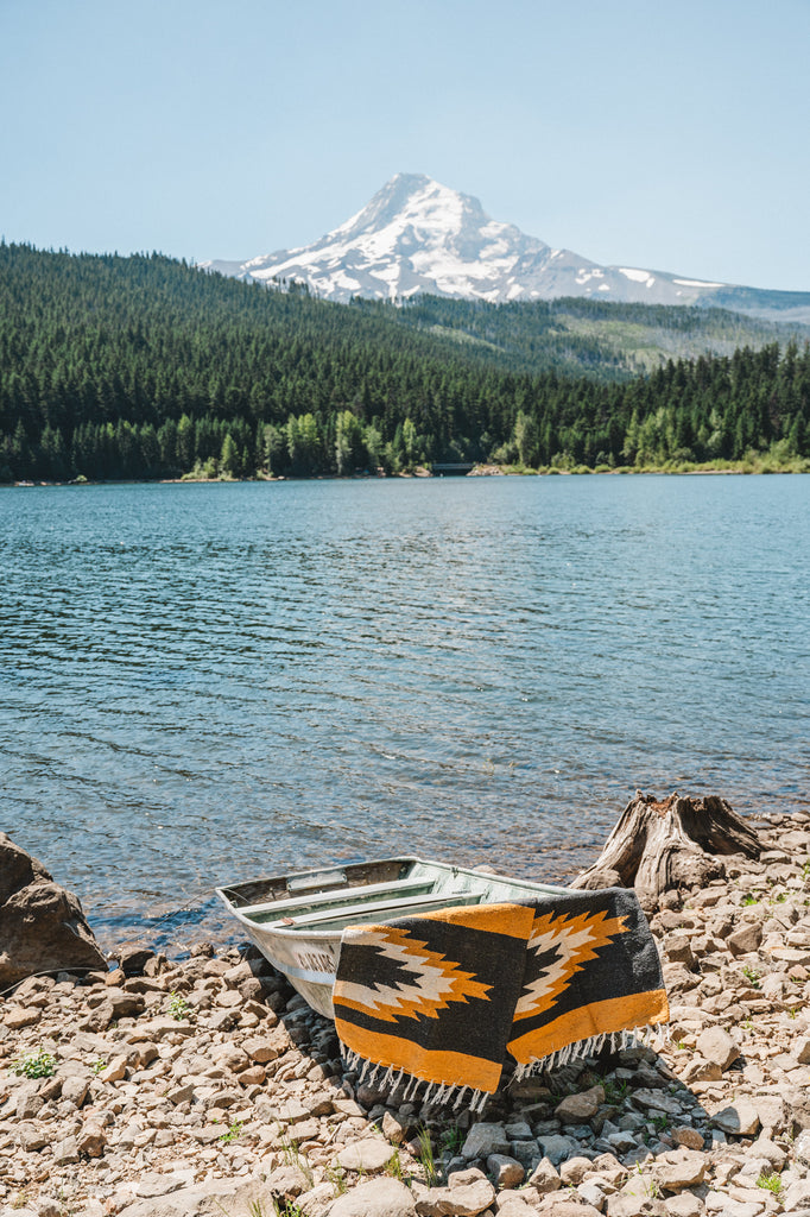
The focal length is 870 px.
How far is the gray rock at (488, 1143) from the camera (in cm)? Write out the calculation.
Edges: (462, 1147), (510, 1147)
Physical span ~ 35.2 cm
Span in pixels = 510 - 462 = 48 px
Depth = focal length * physical span / span in pixels = 870 * 35.2 / 48 = 638.0 cm
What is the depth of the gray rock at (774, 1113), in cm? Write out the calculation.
Edges: (767, 1095), (779, 1134)
Physical span ~ 30.6 cm
Span in pixels = sqrt((779 - 767)**2 + (1134 - 1095)**2) = 41 px
Depth = focal length * physical span / span in pixels = 870 * 30.6 / 41 = 649.3 cm
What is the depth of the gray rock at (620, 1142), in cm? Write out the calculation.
Edges: (598, 1143), (637, 1142)
Physical span ~ 28.5 cm
Span in pixels = sqrt((637 - 598)**2 + (1143 - 1142)**2) = 39 px
Depth = focal length * physical span / span in pixels = 870 * 28.5 / 39 = 635.8 cm
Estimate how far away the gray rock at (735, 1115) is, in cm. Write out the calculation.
Edges: (710, 1119), (759, 1119)
Physical span ~ 36.1 cm
Span in pixels = 759 - 710 = 49 px
Depth = focal length * physical span / span in pixels = 870 * 36.1 / 49 = 641.0 cm
